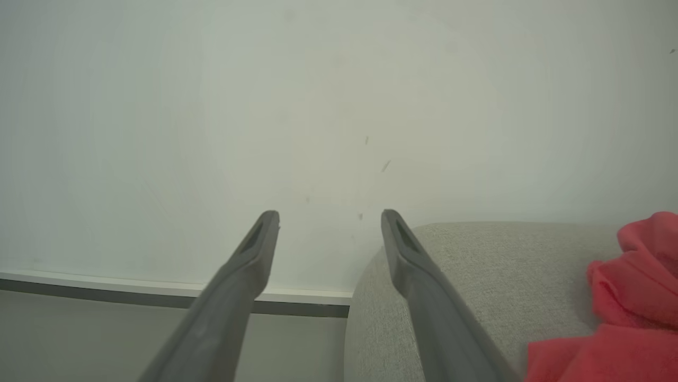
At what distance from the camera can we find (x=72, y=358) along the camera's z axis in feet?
1.378

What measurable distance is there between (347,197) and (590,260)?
0.294 metres

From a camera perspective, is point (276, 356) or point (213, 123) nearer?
point (213, 123)

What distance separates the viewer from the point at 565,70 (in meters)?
0.323

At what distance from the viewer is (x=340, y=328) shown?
51.2 cm

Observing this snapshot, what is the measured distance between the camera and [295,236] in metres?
0.451

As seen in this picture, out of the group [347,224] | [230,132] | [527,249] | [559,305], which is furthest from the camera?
[347,224]

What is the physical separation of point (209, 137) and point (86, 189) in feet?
0.825

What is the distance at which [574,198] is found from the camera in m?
0.404

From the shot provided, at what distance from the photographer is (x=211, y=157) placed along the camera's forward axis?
0.391 m

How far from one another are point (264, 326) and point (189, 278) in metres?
0.174

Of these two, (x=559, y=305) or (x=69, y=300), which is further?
(x=69, y=300)

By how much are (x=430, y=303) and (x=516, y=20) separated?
1.295 ft

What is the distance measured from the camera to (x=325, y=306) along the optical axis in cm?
51.6

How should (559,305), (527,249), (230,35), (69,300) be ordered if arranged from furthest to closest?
(69,300)
(230,35)
(527,249)
(559,305)

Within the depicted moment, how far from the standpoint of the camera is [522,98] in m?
0.341

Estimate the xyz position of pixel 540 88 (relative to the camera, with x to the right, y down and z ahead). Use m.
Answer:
(0.269, -0.164, 0.335)

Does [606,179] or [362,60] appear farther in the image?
[606,179]

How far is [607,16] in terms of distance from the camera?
29.2cm

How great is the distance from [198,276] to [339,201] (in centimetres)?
31.9

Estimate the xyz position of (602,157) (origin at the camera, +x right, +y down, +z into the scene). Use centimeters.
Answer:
(39.7, -8.1, 37.2)

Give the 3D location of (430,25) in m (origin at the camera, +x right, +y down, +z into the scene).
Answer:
(0.111, -0.226, 0.308)

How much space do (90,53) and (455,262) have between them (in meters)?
0.515
